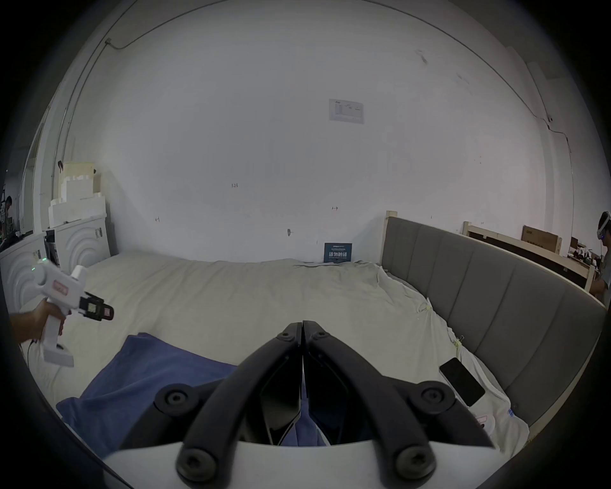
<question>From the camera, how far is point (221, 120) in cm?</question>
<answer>88.3 centimeters</answer>
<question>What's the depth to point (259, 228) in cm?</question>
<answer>107.5 centimeters</answer>
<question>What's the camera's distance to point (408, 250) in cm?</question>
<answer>74.8 centimeters</answer>
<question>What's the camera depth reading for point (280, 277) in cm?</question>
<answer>84.9 centimeters</answer>
